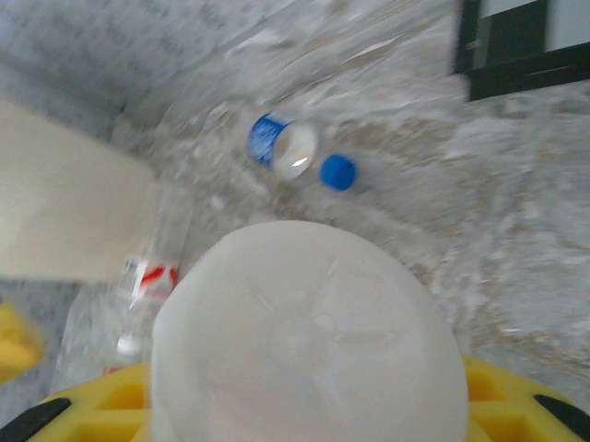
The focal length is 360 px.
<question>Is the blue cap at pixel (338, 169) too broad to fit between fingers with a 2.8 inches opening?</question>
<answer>No.</answer>
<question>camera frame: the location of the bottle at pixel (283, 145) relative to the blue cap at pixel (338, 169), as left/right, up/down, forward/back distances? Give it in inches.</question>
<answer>1.9 inches to the left; 1.1 inches up; 1.3 inches forward.</answer>
